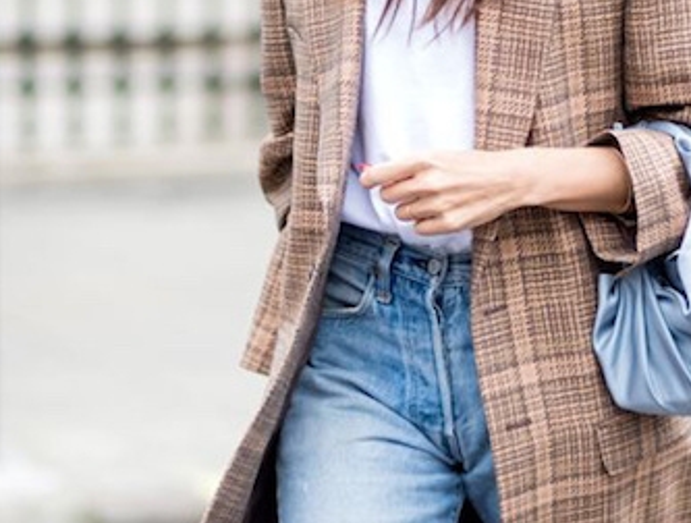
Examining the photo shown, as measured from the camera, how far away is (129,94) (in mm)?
19688

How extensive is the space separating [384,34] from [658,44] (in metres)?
0.30

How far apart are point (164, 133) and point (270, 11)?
15.0 meters

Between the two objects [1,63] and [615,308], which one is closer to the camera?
[615,308]

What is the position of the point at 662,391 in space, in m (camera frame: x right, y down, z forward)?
(0.35, 0.14, 4.84)

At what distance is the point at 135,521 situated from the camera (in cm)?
1059

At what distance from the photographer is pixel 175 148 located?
20.1 m

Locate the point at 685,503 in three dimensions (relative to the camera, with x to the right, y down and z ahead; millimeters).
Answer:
(404, 287, 5207)

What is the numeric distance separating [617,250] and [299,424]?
0.41m

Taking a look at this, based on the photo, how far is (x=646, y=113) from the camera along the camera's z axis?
4.99 m

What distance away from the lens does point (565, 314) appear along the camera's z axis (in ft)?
16.1

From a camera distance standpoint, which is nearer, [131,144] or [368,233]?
[368,233]

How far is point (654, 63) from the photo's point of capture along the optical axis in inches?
192

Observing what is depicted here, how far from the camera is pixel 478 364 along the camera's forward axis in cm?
481

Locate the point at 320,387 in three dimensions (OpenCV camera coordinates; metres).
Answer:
(-0.03, 0.14, 4.91)

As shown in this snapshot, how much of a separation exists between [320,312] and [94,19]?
1807 centimetres

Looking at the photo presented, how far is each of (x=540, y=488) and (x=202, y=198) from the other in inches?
542

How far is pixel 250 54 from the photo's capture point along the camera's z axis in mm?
21228

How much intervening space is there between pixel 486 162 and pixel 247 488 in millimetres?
497

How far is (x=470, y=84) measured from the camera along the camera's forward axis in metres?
4.85

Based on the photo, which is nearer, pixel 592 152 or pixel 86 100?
pixel 592 152
